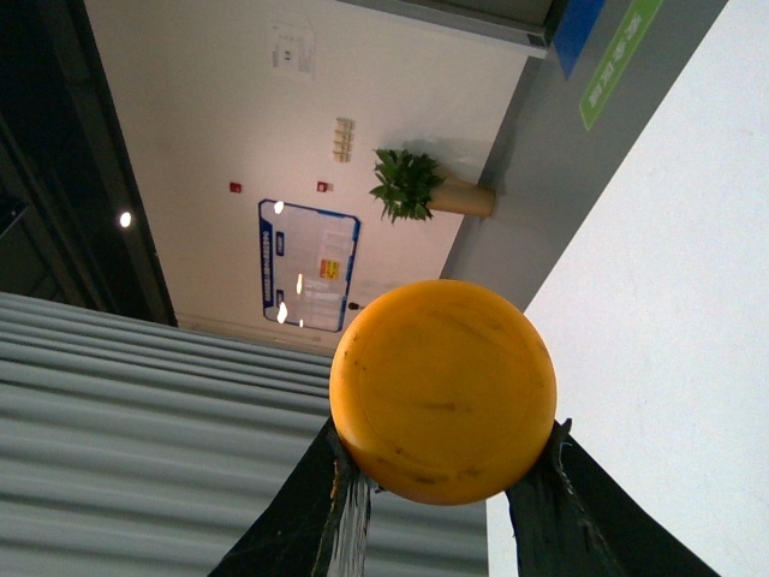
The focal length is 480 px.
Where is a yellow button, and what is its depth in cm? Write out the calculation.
Position in the image: (441, 390)
Opposite edges: (329, 392), (555, 392)
Span in pixels = 555 - 329 = 226 px
Real span ≈ 3.8 cm
Distance = focal length * real span / span in pixels = 480 * 3.8 / 226 = 8.1 cm
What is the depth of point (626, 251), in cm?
49.2
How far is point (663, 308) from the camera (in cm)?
41.8
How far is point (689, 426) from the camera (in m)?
0.363
